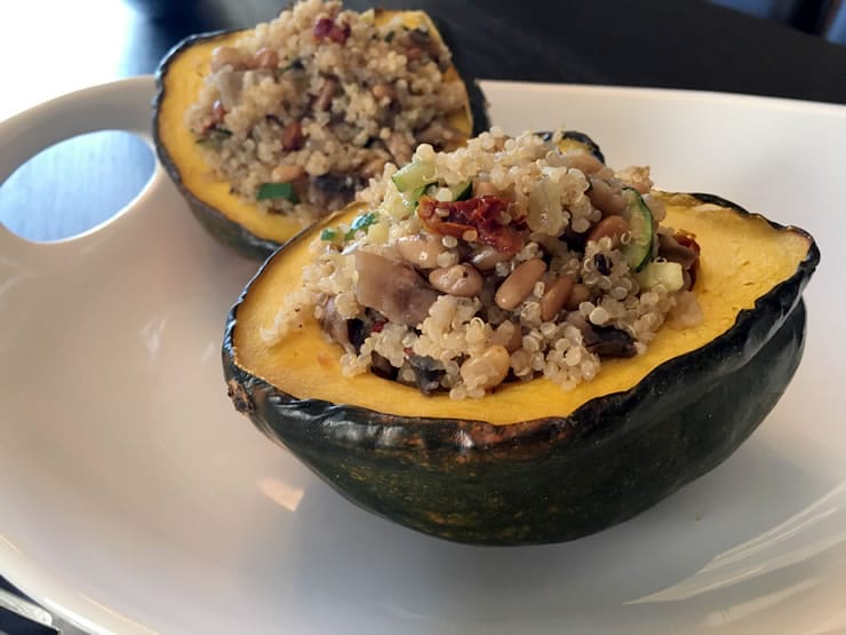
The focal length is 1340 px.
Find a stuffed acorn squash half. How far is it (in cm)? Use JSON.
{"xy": [520, 340], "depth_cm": 29.2}
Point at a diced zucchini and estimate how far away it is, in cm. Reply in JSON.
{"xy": [638, 230], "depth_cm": 30.1}
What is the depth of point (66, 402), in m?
0.364
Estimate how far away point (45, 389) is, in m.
0.365
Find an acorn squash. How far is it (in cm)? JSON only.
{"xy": [539, 422], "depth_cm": 27.6}
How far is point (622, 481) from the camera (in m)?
0.303
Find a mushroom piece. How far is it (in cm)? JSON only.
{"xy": [392, 288], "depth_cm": 29.7}
